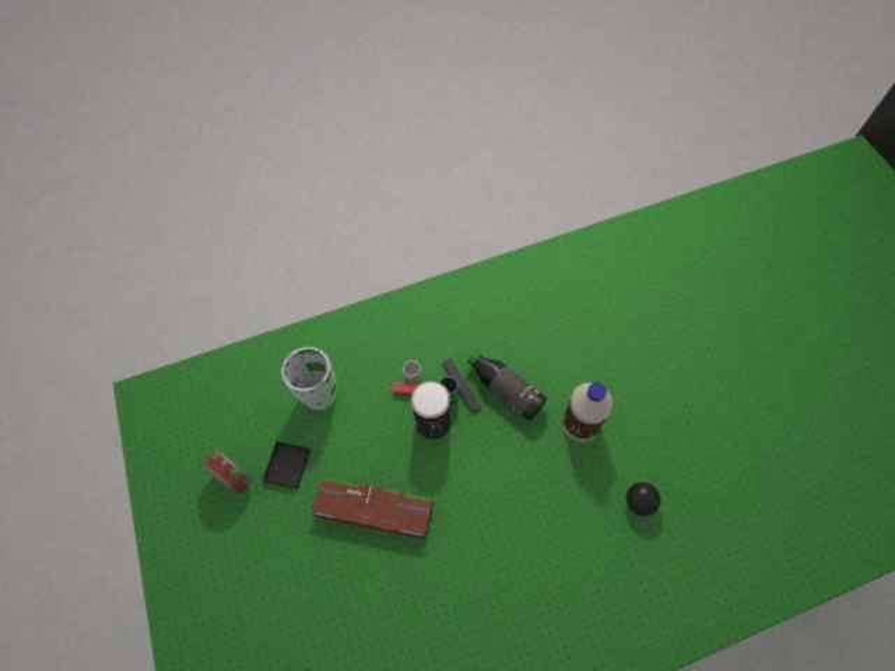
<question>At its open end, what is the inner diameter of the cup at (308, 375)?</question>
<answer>3 inches.</answer>
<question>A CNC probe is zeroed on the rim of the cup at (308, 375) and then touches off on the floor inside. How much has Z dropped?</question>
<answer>5 inches.</answer>
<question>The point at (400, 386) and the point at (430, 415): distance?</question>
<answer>6 inches.</answer>
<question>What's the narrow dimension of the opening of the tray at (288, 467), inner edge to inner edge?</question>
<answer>2 inches.</answer>
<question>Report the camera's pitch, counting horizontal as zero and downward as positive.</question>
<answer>62 degrees.</answer>
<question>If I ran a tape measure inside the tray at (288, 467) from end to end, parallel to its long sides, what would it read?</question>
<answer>3 inches.</answer>
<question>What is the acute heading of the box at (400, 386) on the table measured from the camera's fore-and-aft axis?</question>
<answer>81 degrees.</answer>
